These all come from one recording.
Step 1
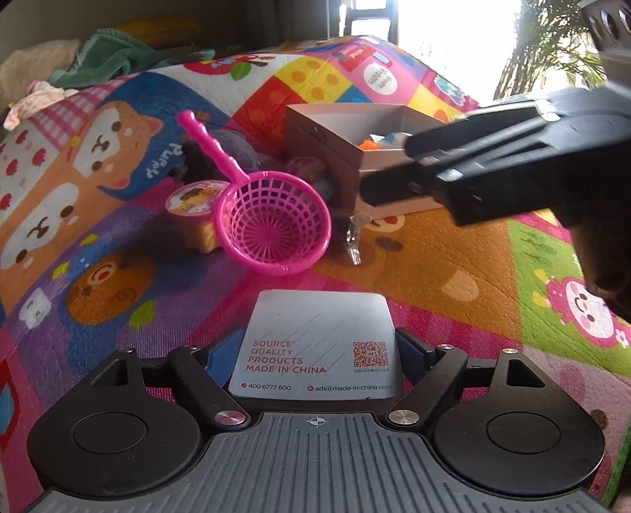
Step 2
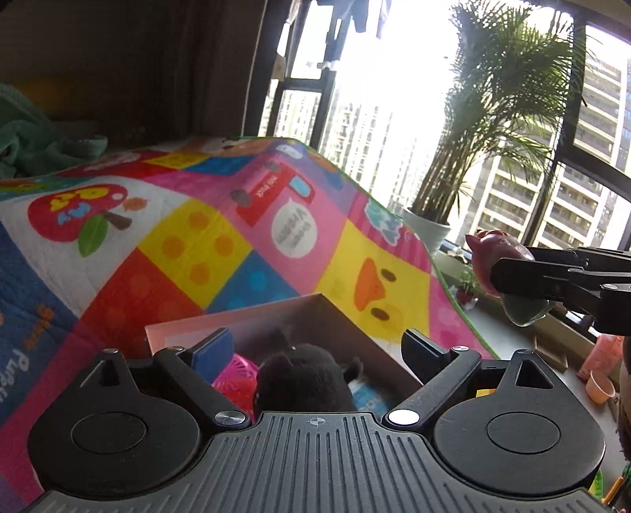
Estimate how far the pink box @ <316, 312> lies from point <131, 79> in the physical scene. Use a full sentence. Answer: The real-world distance between point <131, 79> and the pink box @ <316, 312> is approximately 84.1 cm.
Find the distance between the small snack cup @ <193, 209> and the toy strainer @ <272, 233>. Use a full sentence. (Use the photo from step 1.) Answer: Between the small snack cup @ <193, 209> and the toy strainer @ <272, 233>, the distance is 6.1 cm.
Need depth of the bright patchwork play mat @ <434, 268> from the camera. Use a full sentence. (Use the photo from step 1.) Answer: The bright patchwork play mat @ <434, 268> is at a depth of 22.0 cm.
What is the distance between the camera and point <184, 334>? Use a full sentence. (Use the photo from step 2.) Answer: The estimated depth of point <184, 334> from the camera is 24.0 cm.
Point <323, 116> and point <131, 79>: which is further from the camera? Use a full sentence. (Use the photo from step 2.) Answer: Between point <323, 116> and point <131, 79>, the greater distance from the camera belongs to point <323, 116>.
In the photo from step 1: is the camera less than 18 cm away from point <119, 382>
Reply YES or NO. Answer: YES.
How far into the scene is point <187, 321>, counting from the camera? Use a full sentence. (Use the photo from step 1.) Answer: Point <187, 321> sits 17.0 cm from the camera.
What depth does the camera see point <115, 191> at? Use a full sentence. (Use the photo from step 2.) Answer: Point <115, 191> is at a depth of 28.9 cm.
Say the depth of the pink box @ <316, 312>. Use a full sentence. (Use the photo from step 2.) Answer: Relative to the camera, the pink box @ <316, 312> sits at a depth of 33.3 cm.
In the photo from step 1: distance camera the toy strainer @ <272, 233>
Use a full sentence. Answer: The toy strainer @ <272, 233> sits 21.9 cm from the camera.
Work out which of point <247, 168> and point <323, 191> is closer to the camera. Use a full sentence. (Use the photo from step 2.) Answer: Between point <323, 191> and point <247, 168>, the nearer to the camera turns out to be point <247, 168>.
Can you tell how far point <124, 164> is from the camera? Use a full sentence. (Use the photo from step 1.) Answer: Seen from the camera, point <124, 164> lies at a depth of 32.4 cm.
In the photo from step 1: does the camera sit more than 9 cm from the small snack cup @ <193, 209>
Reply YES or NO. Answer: YES.
